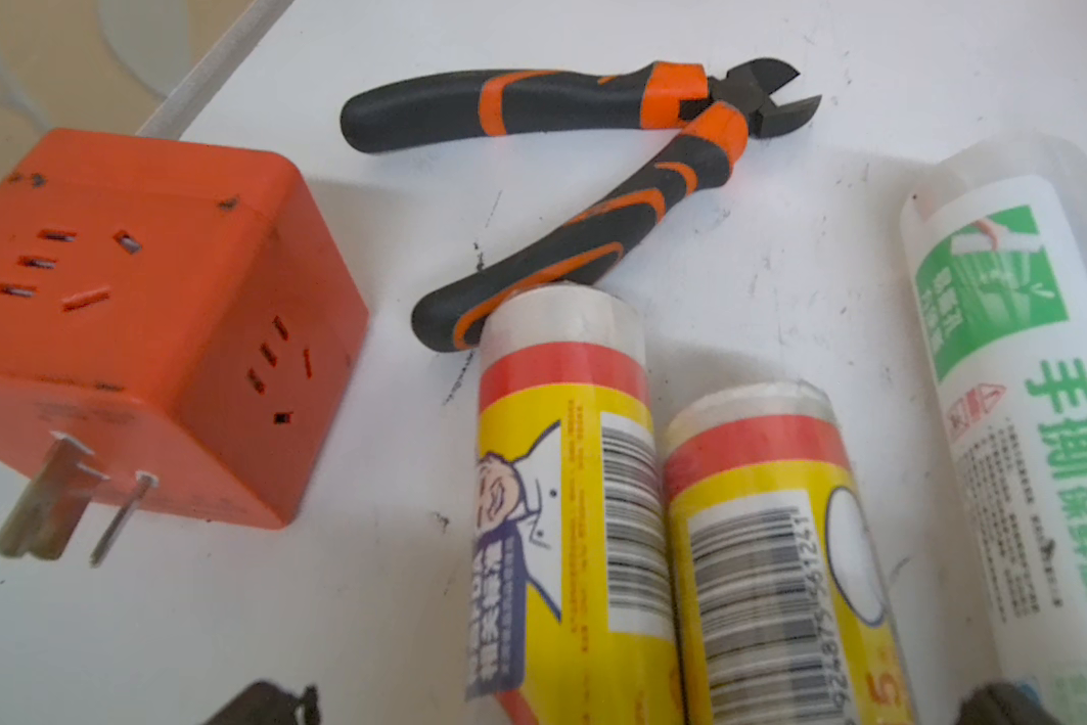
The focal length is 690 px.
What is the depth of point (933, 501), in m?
0.169
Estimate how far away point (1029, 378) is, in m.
0.138
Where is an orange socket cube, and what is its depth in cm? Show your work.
Location: (110, 333)
Endpoints: (72, 438), (190, 143)
Apparent span = √((190 - 72)² + (438 - 143)²) = 318 px
True span ≈ 5.9 cm
Distance from the camera = focal length · true span / apparent span = 690 · 5.9 / 318 = 12.8 cm
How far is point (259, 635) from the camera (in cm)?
15.0
